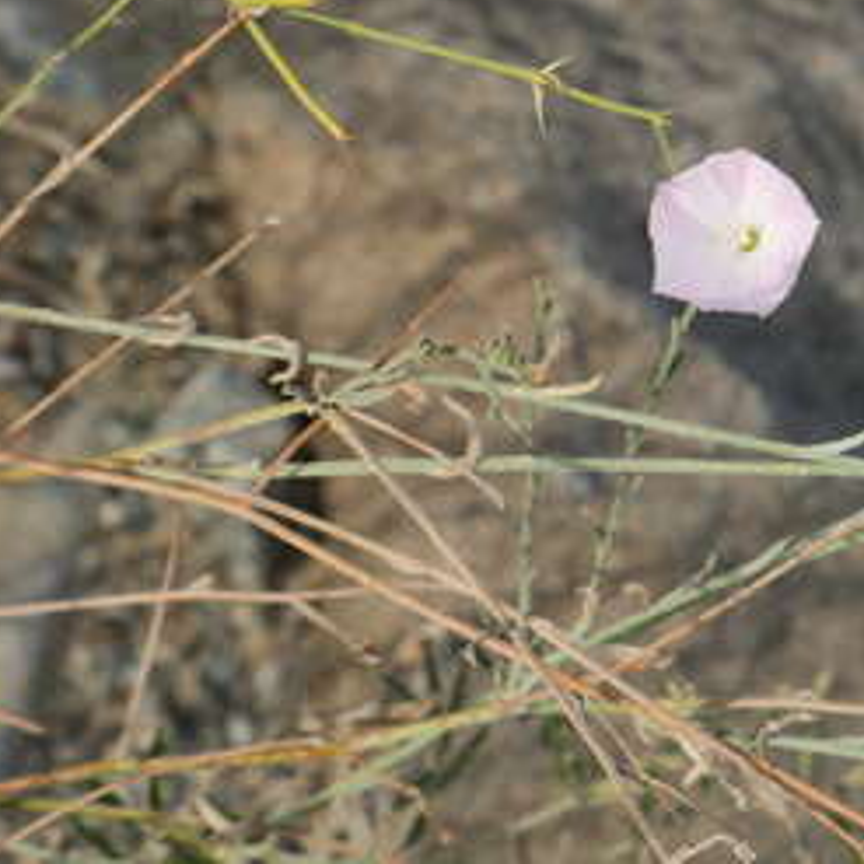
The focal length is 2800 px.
the bindweed flower at (x=729, y=236) width (real) (metres):
0.021
the bindweed flower at (x=729, y=236) distance to camera (metres):
0.354
